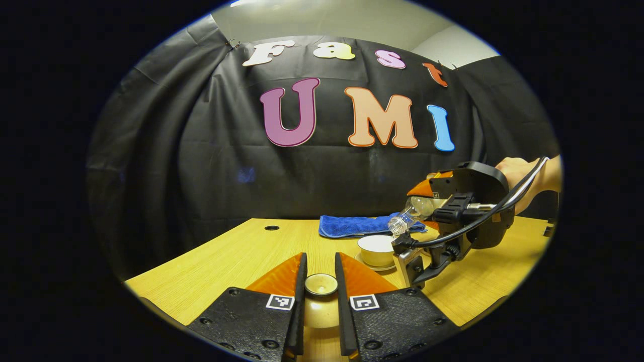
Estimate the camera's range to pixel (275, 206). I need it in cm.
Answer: 67.3 centimeters
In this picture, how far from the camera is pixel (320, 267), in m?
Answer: 0.274 meters
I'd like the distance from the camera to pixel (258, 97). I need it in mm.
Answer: 595 millimeters
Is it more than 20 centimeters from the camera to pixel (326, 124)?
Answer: yes
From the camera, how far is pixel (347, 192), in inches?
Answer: 25.7 inches
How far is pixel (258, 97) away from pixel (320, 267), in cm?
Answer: 76.3 centimeters
